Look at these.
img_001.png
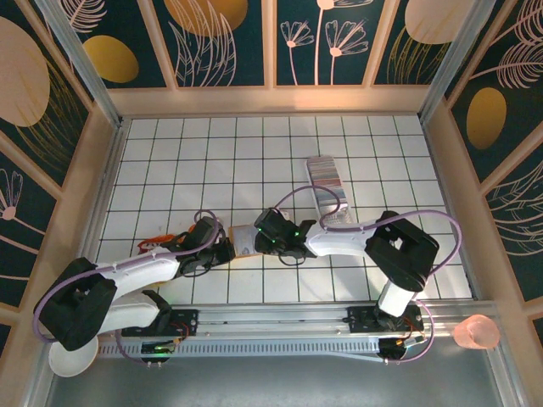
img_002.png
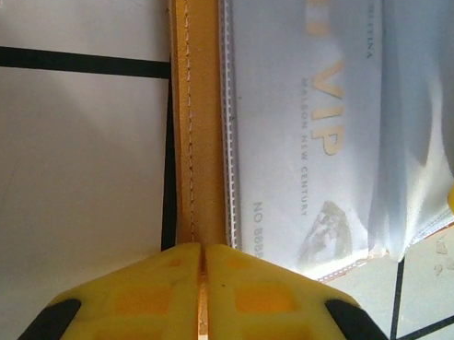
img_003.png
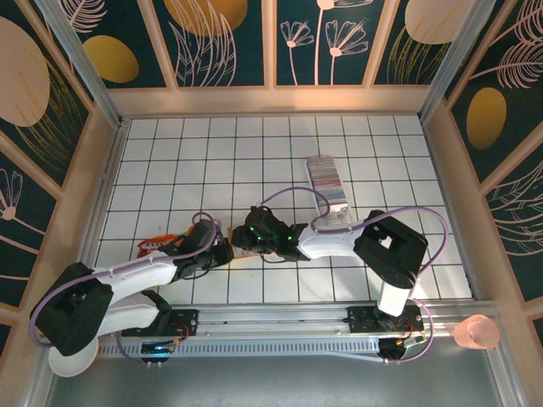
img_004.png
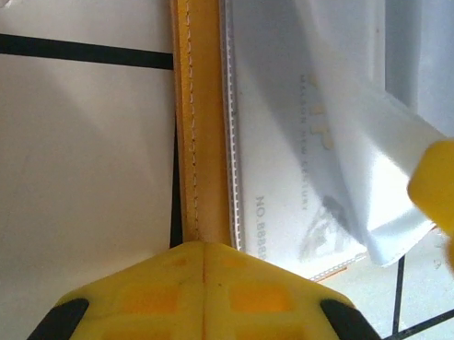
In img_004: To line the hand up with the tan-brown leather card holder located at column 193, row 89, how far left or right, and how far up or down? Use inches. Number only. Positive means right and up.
[-0.1, 1.6]
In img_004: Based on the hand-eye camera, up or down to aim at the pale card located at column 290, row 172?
up
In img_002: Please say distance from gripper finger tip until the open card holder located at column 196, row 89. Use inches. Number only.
1.7
